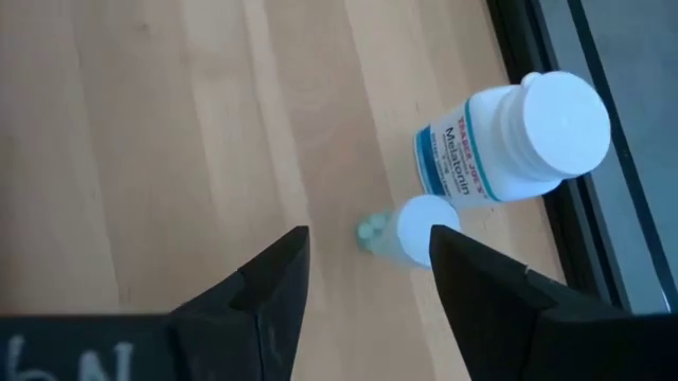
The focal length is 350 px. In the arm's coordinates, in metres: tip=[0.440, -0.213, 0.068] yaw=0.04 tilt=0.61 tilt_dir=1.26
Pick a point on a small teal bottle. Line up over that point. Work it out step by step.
Small teal bottle: pixel (408, 233)
Going straight down, the gripper lands at: (325, 253)
Error right in the image ~ 0.018 m
Error up in the image ~ 0.005 m
Image right, in the arm's axes = (cos(yaw), sin(yaw)) = (cos(0.04), sin(0.04)) = (0.999, 0.040)
Image up, in the arm's axes = (-sin(yaw), cos(yaw)) = (-0.040, 0.999)
Move = error right * image right + error up * image up = 0.018 * (0.999, 0.040) + 0.005 * (-0.040, 0.999) = (0.018, 0.006) m
Target = tip + move = (0.440, -0.213) + (0.018, 0.006) = (0.458, -0.207) m
Length of the move = sqrt(0.018**2 + 0.006**2) = 0.019 m
Lined up before the move (within 0.02 m)? 0.019 < 0.02, so yes
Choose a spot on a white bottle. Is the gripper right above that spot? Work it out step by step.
White bottle: pixel (509, 143)
Going straight down, the gripper lands at: (325, 253)
Error right in the image ~ 0.054 m
Error up in the image ~ 0.039 m
Image right, in the arm's axes = (cos(yaw), sin(yaw)) = (cos(0.04), sin(0.04)) = (0.999, 0.040)
Image up, in the arm's axes = (-sin(yaw), cos(yaw)) = (-0.040, 0.999)
Move = error right * image right + error up * image up = 0.054 * (0.999, 0.040) + 0.039 * (-0.040, 0.999) = (0.052, 0.041) m
Target = tip + move = (0.440, -0.213) + (0.052, 0.041) = (0.492, -0.172) m
Length of the move = sqrt(0.052**2 + 0.041**2) = 0.066 m
Lined up (within 0.02 m)? 0.066 >= 0.02, so no
